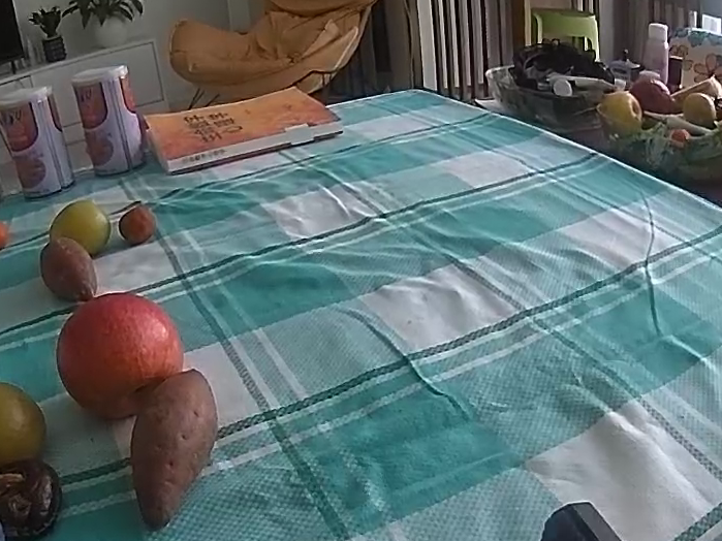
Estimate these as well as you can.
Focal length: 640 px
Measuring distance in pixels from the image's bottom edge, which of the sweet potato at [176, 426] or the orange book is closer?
the sweet potato
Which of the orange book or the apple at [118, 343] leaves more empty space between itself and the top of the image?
the apple
